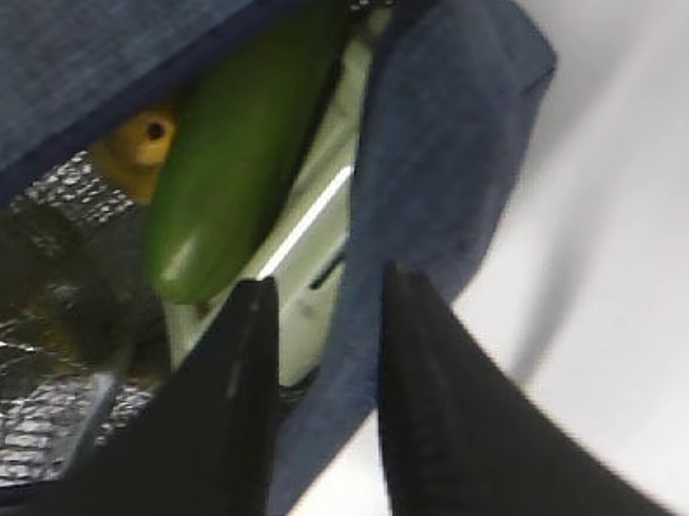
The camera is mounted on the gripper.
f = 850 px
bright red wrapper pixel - No bright red wrapper in view.
